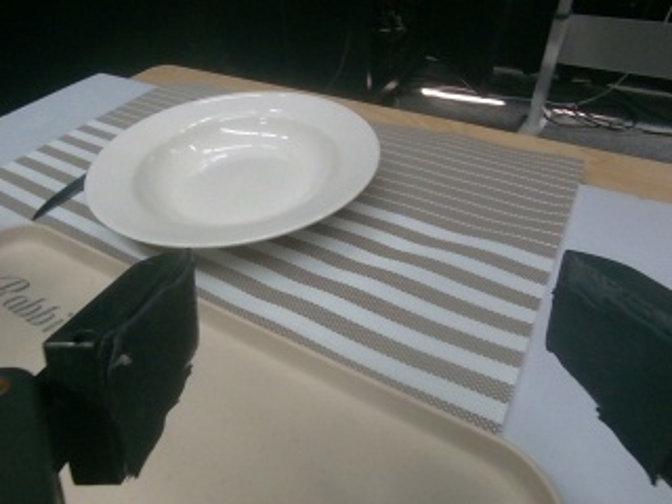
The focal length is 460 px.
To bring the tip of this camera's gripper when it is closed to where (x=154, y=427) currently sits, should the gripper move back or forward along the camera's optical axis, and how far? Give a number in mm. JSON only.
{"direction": "back", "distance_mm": 38}

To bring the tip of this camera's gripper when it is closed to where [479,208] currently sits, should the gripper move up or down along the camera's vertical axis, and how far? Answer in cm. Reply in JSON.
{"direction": "up", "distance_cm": 3.8}

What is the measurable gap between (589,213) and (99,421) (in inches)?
13.43

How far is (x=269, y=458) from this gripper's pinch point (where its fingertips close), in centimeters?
12.9

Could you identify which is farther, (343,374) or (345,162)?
(345,162)

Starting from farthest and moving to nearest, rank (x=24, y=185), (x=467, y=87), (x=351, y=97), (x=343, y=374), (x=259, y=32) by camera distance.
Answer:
1. (x=467, y=87)
2. (x=351, y=97)
3. (x=259, y=32)
4. (x=24, y=185)
5. (x=343, y=374)

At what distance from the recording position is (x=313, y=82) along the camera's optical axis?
1.53m

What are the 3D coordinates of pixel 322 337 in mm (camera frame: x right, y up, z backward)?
(-8, -47, -253)

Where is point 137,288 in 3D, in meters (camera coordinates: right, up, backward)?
(-0.033, -0.006, -0.075)

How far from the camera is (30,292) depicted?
28.2cm

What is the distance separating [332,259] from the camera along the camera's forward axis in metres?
0.30

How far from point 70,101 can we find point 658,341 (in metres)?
0.59

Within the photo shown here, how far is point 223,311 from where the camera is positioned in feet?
0.83

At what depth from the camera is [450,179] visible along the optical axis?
0.36 meters

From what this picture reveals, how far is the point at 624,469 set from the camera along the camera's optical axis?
0.20 meters

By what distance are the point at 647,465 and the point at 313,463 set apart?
0.505ft

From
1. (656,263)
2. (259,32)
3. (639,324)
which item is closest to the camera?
(639,324)

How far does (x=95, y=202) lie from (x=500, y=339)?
0.27 m

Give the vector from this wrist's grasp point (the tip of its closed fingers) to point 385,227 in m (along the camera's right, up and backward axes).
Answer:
(0.028, 0.023, -0.208)

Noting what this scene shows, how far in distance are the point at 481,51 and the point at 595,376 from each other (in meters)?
1.77

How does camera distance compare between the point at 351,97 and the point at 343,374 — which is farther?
the point at 351,97

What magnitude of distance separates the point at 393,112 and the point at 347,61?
3.627 ft

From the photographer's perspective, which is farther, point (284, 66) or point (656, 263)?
point (284, 66)

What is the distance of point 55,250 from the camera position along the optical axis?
12.20 inches

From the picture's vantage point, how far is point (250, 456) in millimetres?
203

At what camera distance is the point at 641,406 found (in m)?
0.07

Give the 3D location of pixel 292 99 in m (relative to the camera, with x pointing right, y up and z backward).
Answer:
(-0.038, 0.135, -0.403)
